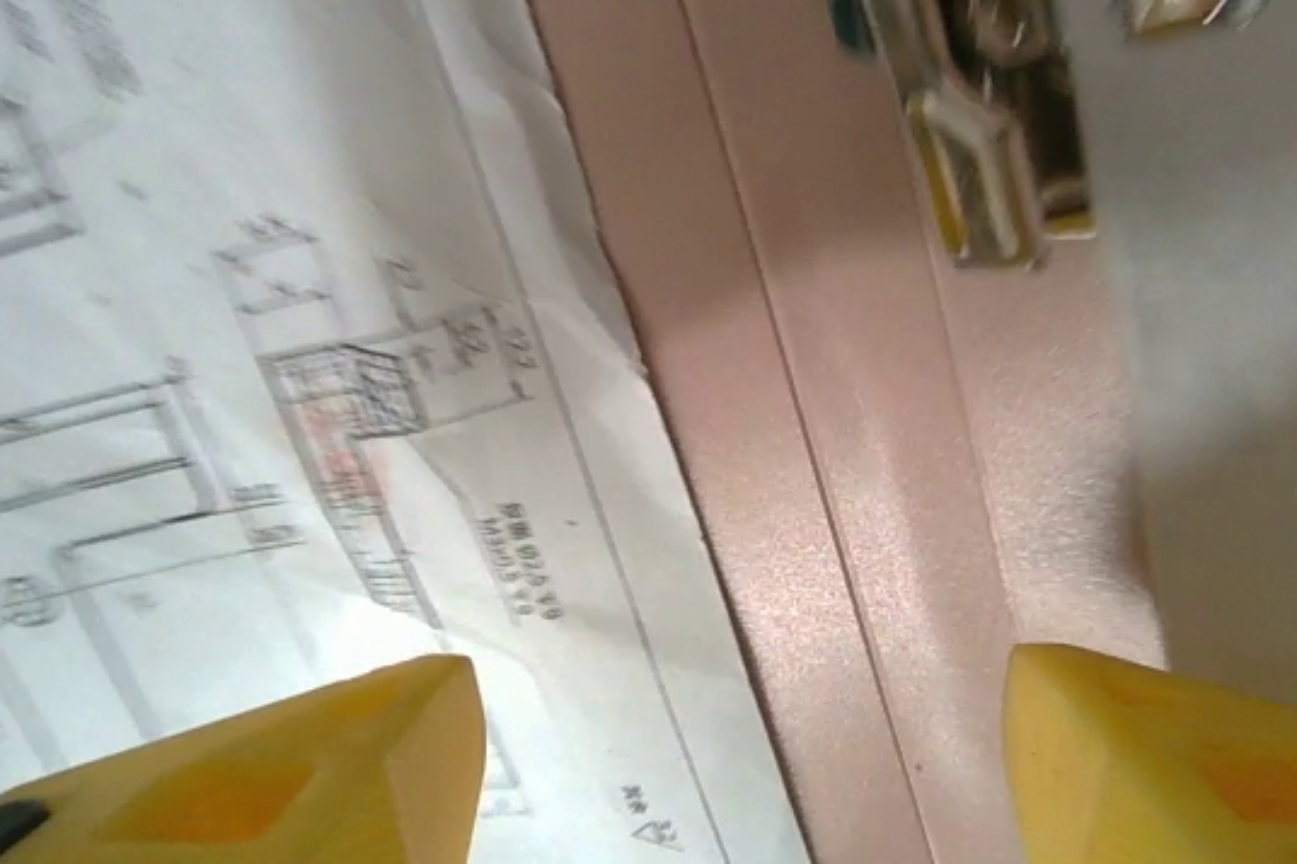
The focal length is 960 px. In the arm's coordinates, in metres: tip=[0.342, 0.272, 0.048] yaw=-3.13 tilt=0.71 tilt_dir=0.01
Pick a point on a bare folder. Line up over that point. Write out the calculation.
Bare folder: at (768, 361)
Going straight down, the gripper lands at: (895, 552)
Gap right in the picture ≈ -0.016 m
Gap up in the picture ≈ 0.022 m
Picture right, in the arm's axes = (cos(yaw), sin(yaw)) = (cos(-3.13), sin(-3.13)) = (-1.000, -0.012)
Picture up, in the arm's axes = (-sin(yaw), cos(yaw)) = (0.012, -1.000)
Move = gap right × picture right + gap up × picture up = -0.016 × (-1.000, -0.012) + 0.022 × (0.012, -1.000) = (0.016, -0.022) m
Target = tip + move = (0.342, 0.272) + (0.016, -0.022) = (0.358, 0.250) m
Distance to move = √(0.016² + (-0.022)²) = 0.027 m
Lined up to begin with (within 0.02 m)? 0.027 ≥ 0.02, so no
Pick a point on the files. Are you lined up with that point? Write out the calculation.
Files: at (187, 240)
Going straight down, the gripper lands at: (895, 552)
Gap right in the picture ≈ -0.080 m
Gap up in the picture ≈ 0.034 m
Picture right, in the arm's axes = (cos(yaw), sin(yaw)) = (cos(-3.13), sin(-3.13)) = (-1.000, -0.012)
Picture up, in the arm's axes = (-sin(yaw), cos(yaw)) = (0.012, -1.000)
Move = gap right × picture right + gap up × picture up = -0.080 × (-1.000, -0.012) + 0.034 × (0.012, -1.000) = (0.080, -0.033) m
Target = tip + move = (0.342, 0.272) + (0.080, -0.033) = (0.422, 0.239) m
Distance to move = √(0.080² + (-0.033)²) = 0.087 m
Lined up (within 0.02 m)? 0.087 ≥ 0.02, so no
